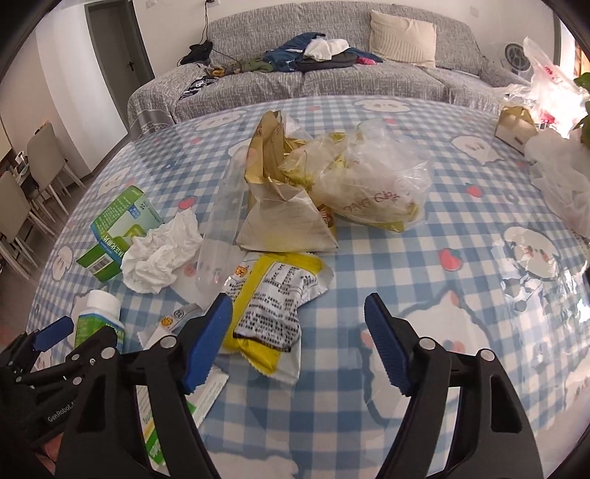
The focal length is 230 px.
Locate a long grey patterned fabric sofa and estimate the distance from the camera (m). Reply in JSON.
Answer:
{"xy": [332, 74], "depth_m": 0.756}

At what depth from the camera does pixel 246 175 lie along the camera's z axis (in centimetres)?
13.7

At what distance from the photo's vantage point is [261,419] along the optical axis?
0.112 meters

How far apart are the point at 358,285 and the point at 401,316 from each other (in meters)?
0.040

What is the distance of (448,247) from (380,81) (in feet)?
2.957

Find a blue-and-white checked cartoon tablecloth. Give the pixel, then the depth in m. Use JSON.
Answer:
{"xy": [387, 258], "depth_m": 0.173}

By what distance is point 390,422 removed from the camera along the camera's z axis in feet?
0.328

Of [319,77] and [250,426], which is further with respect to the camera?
[319,77]

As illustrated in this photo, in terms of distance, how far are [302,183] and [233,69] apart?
1.353m

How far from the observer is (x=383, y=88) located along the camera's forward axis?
76.0 centimetres

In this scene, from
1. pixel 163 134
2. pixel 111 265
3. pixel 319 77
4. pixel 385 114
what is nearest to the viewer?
pixel 111 265

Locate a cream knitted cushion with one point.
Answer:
(402, 37)

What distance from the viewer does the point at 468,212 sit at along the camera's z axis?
0.624 ft

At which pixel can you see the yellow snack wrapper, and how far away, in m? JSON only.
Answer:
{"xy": [273, 299], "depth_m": 0.138}

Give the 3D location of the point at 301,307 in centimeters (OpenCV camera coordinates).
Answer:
(0.1, 4.9, 15.8)

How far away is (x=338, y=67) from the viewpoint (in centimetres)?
80.2

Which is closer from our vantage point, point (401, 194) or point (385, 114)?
point (401, 194)

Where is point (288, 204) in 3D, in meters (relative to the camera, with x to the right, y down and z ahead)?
(-0.008, -0.022, 0.141)

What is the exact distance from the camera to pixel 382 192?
0.154 metres

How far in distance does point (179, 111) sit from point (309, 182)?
1.075 meters

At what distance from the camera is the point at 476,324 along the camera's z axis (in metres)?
0.126
